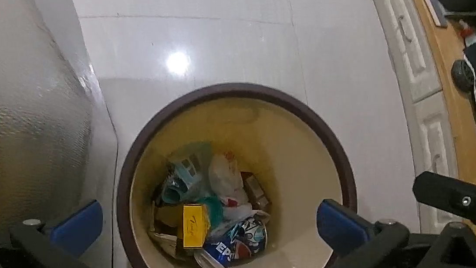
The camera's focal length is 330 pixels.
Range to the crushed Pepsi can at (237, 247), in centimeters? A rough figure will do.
45 centimeters
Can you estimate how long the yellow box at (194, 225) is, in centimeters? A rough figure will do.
6 centimeters
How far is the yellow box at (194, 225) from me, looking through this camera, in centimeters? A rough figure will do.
39 centimeters
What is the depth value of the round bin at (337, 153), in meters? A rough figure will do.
0.34 meters
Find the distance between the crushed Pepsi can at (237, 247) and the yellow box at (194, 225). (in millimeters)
100 millimeters
